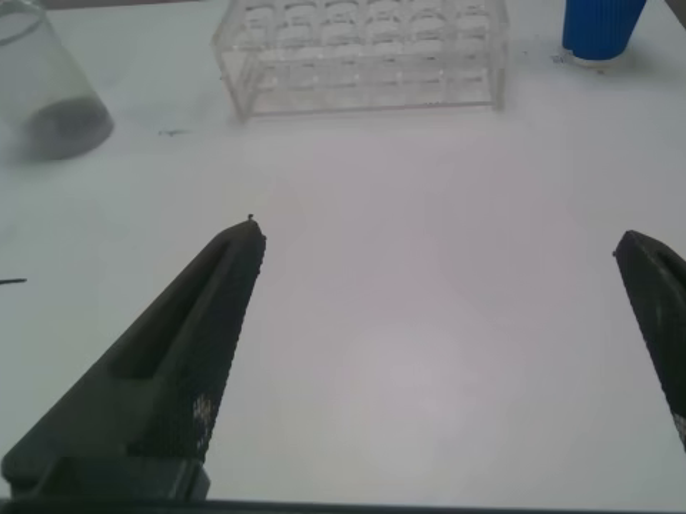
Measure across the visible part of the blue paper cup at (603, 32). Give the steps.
Physical span ≈ 5.9 cm
Endpoints: (563, 32), (632, 32)
Apparent span = 632 - 563 = 69 px
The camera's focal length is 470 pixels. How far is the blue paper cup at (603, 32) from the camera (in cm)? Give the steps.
Distance from the camera = focal length * physical span / apparent span = 470 * 5.9 / 69 = 40.2 cm
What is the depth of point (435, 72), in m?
0.390
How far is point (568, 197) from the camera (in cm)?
34.5
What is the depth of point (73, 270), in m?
0.336
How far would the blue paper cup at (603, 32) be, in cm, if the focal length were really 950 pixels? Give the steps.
Distance from the camera = focal length * physical span / apparent span = 950 * 5.9 / 69 = 81.2 cm
